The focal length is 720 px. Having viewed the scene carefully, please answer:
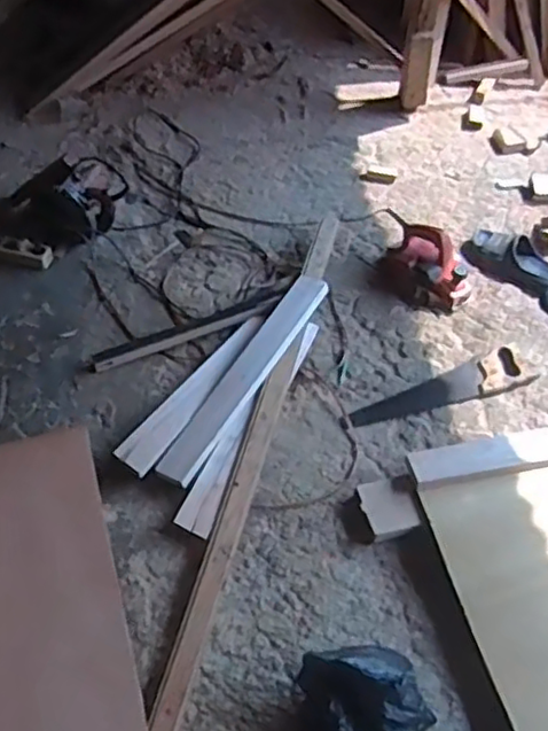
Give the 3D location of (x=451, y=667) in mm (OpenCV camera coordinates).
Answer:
(335, 571, 1372)

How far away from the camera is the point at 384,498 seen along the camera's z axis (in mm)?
1549

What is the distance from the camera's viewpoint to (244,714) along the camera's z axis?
4.262 ft

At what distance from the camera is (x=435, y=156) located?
7.766 feet

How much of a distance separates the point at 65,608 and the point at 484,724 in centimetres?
79.6

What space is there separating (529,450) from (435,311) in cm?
48.4

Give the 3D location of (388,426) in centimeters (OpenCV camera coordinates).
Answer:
(26.8, 14.4, 171.7)

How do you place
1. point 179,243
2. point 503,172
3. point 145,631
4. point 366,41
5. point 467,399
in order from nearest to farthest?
point 145,631
point 467,399
point 179,243
point 503,172
point 366,41

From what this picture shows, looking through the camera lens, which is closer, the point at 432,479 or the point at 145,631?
the point at 145,631

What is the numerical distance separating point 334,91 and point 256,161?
46.7cm

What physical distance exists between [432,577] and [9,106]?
1930 millimetres

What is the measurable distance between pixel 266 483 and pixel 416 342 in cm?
57.3

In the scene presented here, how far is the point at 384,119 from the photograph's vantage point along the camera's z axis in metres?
2.479

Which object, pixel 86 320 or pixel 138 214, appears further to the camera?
pixel 138 214

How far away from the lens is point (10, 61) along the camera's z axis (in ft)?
7.593

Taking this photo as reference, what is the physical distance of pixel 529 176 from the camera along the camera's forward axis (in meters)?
2.313

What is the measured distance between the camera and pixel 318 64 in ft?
8.685

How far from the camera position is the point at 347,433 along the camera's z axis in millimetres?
1706

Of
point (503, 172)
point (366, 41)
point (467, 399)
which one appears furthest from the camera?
point (366, 41)

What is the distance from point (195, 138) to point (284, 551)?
57.55 inches

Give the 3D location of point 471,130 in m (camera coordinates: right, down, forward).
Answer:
(0.657, -0.782, 2.462)

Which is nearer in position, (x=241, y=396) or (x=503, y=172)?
(x=241, y=396)

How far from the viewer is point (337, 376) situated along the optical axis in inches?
70.89
